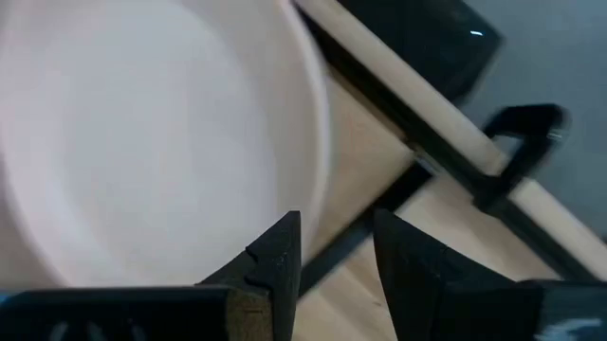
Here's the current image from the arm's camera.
Q: Need depth of the point at column 476, row 182 from the camera. Report lengths in inches.
A: 10.4 inches
Q: Please report the distance between the lens and the point at column 29, row 86. Report lengths in inches.
A: 6.2 inches
Q: Find out if the point at column 131, row 62 is farther than 4 inches from the camera
Write 1 for yes and 0 for no.
A: 1
Q: How far does the camera sit from the point at column 469, row 185? Report lengths in inches.
A: 10.6 inches
Q: What is the distance between the camera and the point at column 144, row 133? Report lengths in inches.
A: 6.6 inches
Q: How far off is the point at column 90, row 73 from whoever took this picture? Report lengths in inches.
A: 6.4 inches
Q: Let me know the depth of the point at column 363, row 62. Report lengths in inches.
A: 11.1 inches
